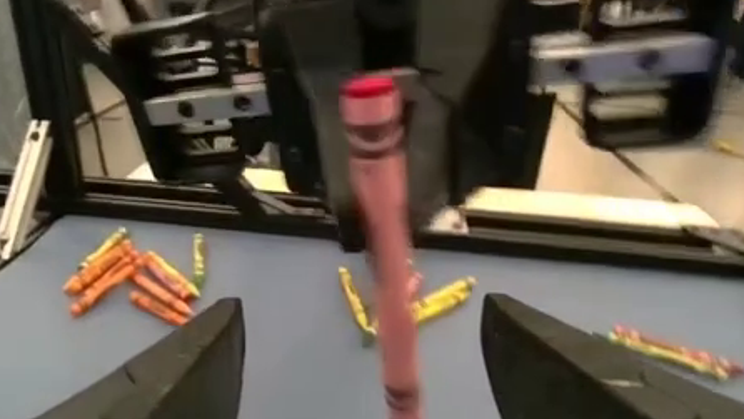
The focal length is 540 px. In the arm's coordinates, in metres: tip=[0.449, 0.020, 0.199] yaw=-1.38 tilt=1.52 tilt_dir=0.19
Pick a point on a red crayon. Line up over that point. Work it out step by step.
Red crayon: pixel (382, 256)
Spot straight below the gripper: (362, 327)
Error right in the picture ≈ 0.002 m
Error up in the picture ≈ 0.001 m
Picture right, in the arm's axes = (cos(yaw), sin(yaw)) = (cos(-1.38), sin(-1.38)) = (0.190, -0.982)
Picture up, in the arm's axes = (-sin(yaw), cos(yaw)) = (0.982, 0.190)
Move = error right × picture right + error up × picture up = 0.002 × (0.190, -0.982) + 0.001 × (0.982, 0.190) = (0.001, -0.002) m
Goal = tip + move = (0.449, 0.020) + (0.001, -0.002) = (0.450, 0.018) m
Distance to move = √(0.001² + (-0.002)²) = 0.002 m
Lined up to begin with (within 0.02 m)? 0.002 < 0.02, so yes
